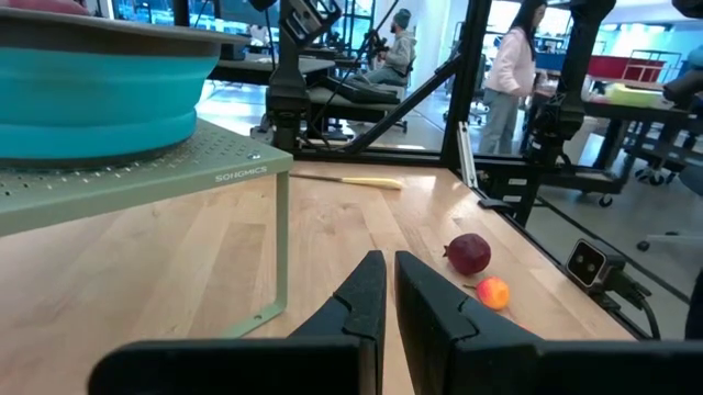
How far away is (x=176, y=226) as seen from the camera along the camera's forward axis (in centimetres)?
45.3

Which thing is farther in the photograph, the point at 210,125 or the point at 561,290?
the point at 561,290

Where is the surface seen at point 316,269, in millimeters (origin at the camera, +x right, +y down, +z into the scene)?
(-42, 78, 403)

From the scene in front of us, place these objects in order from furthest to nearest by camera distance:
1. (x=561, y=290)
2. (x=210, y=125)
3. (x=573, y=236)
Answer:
(x=573, y=236) > (x=561, y=290) > (x=210, y=125)

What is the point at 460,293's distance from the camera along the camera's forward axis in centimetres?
7.7

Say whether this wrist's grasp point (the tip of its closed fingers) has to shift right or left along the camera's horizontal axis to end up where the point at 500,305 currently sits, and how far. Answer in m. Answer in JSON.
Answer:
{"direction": "right", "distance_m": 0.138}

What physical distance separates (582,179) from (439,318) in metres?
0.929

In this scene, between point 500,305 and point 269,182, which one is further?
point 269,182

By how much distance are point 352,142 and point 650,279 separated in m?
2.408

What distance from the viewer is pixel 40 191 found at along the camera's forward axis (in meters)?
0.178

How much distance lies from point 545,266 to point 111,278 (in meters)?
0.500

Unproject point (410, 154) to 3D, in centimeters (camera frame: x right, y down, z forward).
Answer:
(13.1, -10.9, 82.7)

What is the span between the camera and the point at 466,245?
0.411 meters

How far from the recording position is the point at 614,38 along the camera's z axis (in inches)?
154.32

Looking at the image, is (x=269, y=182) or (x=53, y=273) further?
(x=269, y=182)

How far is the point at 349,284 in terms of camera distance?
81 millimetres

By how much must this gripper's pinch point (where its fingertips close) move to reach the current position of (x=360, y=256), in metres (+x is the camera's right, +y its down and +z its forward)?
(-0.002, 0.049, 0.327)

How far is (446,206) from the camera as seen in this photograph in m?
0.603

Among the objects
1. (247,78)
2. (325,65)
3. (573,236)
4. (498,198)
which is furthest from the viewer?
(573,236)

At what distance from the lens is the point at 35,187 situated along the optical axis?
0.594 ft

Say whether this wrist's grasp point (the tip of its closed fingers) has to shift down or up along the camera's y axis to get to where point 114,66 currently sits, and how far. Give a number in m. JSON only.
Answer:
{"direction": "up", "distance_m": 0.085}

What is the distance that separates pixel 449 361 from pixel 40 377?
0.318 m

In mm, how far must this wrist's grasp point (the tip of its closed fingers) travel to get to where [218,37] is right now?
156

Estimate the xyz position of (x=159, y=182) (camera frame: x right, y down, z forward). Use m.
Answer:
(-0.113, -0.011, 0.205)

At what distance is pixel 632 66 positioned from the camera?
345.5cm

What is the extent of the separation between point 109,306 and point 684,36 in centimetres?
493.8

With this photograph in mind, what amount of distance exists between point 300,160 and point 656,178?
4.073m
